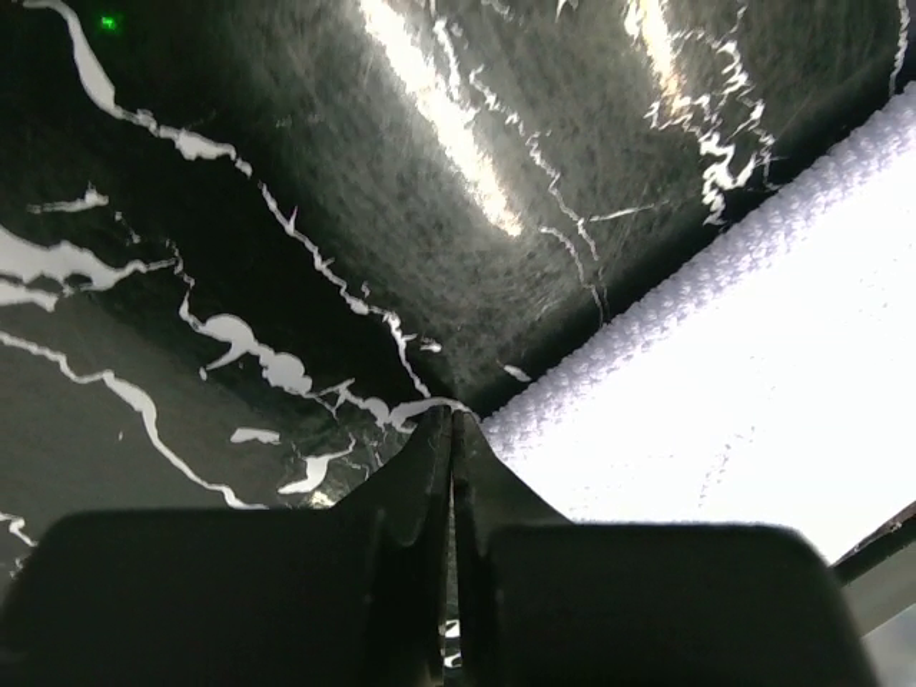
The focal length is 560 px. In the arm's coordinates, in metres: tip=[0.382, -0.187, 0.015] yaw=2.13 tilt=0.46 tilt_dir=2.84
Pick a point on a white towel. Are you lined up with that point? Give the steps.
White towel: at (749, 394)
Spot straight below the gripper: (448, 413)
Offset right in the image ≈ 0.102 m
Offset up in the image ≈ -0.012 m (as if seen from straight overhead; perspective puts the point's pixel above the landing spot)
Image right, in the arm's axes = (cos(yaw), sin(yaw)) = (cos(2.13), sin(2.13)) = (-0.531, 0.848)
Image up, in the arm's axes = (-sin(yaw), cos(yaw)) = (-0.848, -0.531)
Move = offset right × image right + offset up × image up = 0.102 × (-0.531, 0.848) + (-0.012) × (-0.848, -0.531) = (-0.044, 0.093) m
Goal = tip + move = (0.382, -0.187) + (-0.044, 0.093) = (0.338, -0.094) m
Length of the move = √((-0.044)² + 0.093²) = 0.103 m
Lined up (within 0.02 m)? 0.103 ≥ 0.02, so no
